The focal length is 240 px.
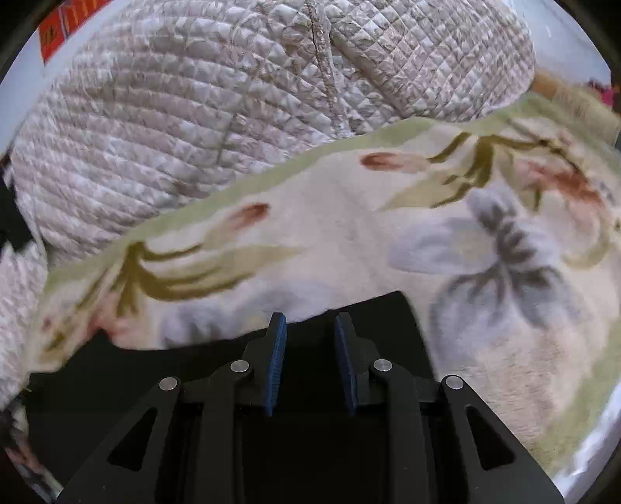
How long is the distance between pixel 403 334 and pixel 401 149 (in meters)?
0.266

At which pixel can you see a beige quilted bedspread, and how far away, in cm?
(193, 97), 27.1 cm

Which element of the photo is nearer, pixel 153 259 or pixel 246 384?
pixel 246 384

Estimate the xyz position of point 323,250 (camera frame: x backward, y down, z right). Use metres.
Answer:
(-0.216, -0.009, 0.013)

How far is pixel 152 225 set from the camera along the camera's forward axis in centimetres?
33.5

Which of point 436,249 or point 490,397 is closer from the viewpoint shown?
point 490,397

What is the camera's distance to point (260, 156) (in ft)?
1.246

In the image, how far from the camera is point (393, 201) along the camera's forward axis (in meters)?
0.223

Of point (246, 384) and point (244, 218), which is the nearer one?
point (246, 384)

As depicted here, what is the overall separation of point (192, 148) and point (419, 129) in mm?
365

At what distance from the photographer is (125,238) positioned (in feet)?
1.073

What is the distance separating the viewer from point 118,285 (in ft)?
0.849

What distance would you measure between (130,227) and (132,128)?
19.8 cm

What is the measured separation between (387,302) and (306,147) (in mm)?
336

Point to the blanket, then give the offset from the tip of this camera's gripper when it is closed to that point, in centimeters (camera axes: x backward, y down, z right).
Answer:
(349, 240), offset (-8.4, -5.4, 3.6)

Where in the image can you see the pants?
(116, 380)

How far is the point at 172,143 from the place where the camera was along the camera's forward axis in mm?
320

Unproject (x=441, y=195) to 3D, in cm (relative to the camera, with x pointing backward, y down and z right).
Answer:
(-21.8, -6.8, 14.0)

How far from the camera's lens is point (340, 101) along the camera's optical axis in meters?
0.341

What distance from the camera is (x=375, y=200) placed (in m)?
0.230
